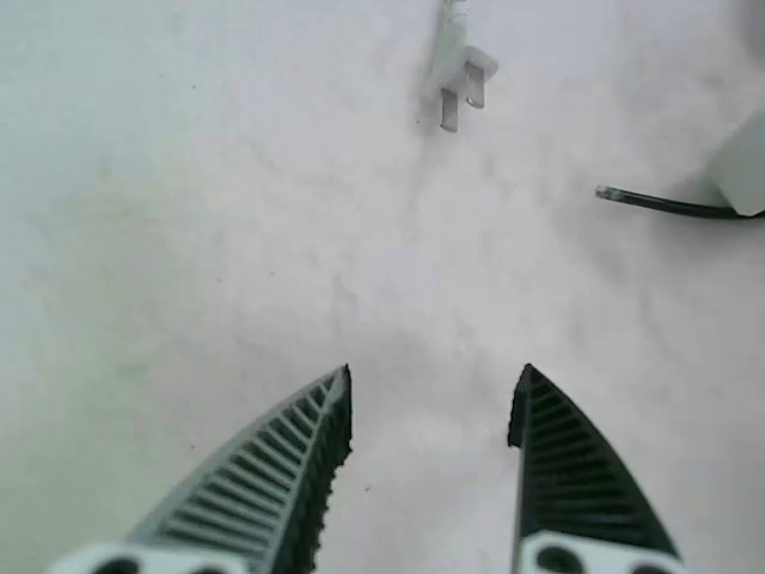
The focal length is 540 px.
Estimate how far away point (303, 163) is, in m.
0.176
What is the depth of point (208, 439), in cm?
16.9
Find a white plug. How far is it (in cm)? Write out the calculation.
Position in the image: (463, 68)
Edges: (434, 60), (493, 73)
Size in pixels = sqrt((493 - 434)**2 + (73 - 60)**2) = 60 px
True size ~ 1.9 cm
Distance from the camera = focal length * true size / size in pixels = 540 * 1.9 / 60 = 17.1 cm
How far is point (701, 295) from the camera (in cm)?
14.9
